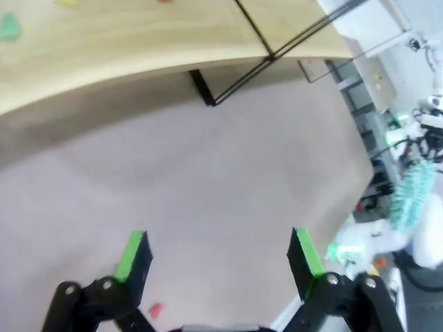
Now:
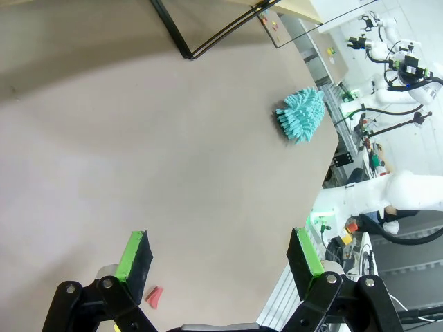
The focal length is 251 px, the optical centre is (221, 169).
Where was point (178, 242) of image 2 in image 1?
[183, 269]
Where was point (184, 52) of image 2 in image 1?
[207, 99]
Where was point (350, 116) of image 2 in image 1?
[394, 145]
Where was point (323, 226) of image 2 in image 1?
[348, 261]
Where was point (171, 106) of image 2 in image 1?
[190, 152]
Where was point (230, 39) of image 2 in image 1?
[259, 80]
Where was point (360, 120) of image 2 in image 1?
[405, 150]
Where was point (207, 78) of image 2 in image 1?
[228, 123]
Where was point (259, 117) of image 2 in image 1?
[281, 157]
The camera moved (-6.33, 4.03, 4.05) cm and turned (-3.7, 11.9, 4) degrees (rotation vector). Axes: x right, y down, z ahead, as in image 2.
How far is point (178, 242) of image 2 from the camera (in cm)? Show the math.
Same point in image 1: (183, 269)
Lens distortion: too large to triangulate
Estimated depth ≈ 28.9 cm
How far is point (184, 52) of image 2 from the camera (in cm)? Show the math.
Same point in image 1: (207, 99)
Lens distortion: too large to triangulate
Estimated depth ≈ 37.3 cm
